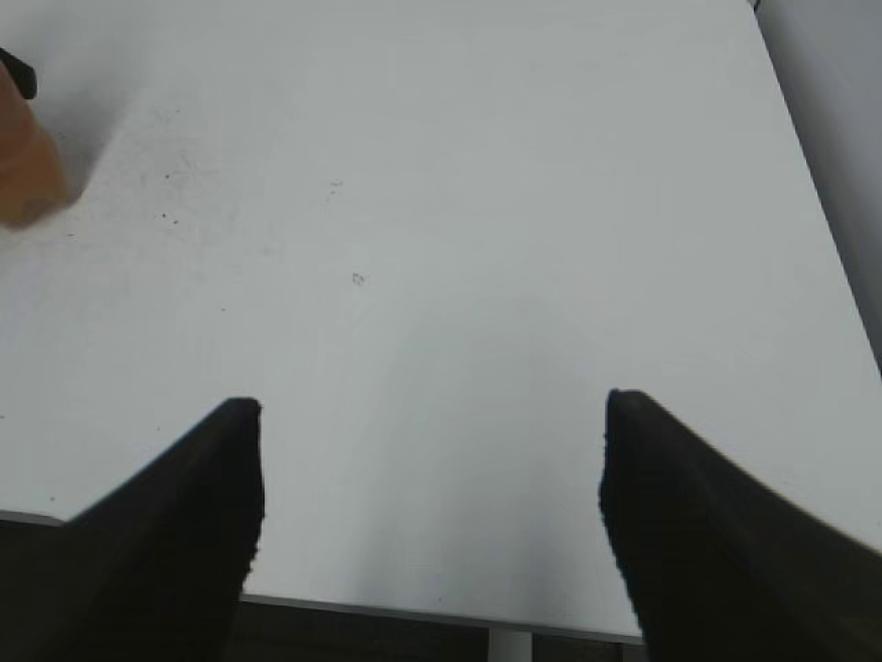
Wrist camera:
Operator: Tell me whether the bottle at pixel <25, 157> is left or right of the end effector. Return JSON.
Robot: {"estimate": "left"}
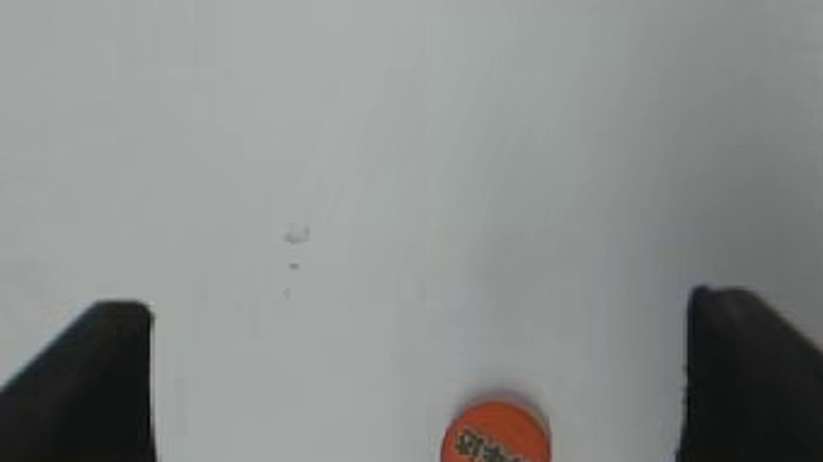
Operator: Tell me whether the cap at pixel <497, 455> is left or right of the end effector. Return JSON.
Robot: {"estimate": "right"}
